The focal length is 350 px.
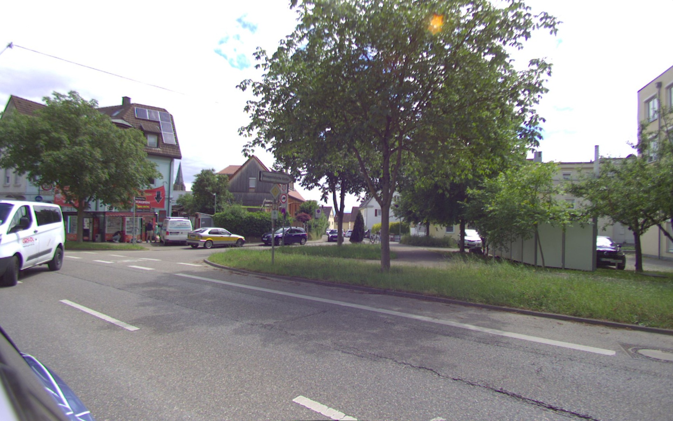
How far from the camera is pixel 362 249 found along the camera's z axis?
21.0 m

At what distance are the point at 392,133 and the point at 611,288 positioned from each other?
589 cm

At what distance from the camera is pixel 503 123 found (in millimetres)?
8977

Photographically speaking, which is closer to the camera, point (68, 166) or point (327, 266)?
point (327, 266)

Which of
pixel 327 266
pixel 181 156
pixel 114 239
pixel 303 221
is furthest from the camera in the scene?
pixel 303 221

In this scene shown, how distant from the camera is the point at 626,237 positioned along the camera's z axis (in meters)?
35.2

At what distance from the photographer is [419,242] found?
29.2 metres

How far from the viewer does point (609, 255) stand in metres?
15.3

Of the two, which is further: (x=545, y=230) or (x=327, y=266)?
(x=545, y=230)

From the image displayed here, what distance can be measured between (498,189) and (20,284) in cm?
1697

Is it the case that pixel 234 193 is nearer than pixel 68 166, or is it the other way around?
pixel 68 166

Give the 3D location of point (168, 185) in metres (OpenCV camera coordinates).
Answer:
(-14.66, -2.07, 31.46)

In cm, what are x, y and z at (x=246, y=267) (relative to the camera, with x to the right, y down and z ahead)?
(-288, 191, 1186)

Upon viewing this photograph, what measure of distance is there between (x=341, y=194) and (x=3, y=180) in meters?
34.2

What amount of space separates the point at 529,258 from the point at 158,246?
79.3 ft

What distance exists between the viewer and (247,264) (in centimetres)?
1227

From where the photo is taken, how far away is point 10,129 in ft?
61.6

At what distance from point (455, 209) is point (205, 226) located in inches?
765

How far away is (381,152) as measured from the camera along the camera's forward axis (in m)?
12.3

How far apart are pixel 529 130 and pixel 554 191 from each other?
6.16 meters

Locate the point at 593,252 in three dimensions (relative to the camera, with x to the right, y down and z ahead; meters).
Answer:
(10.08, 1.62, 13.44)

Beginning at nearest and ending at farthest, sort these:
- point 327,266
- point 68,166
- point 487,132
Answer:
point 487,132
point 327,266
point 68,166

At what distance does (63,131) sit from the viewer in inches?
835
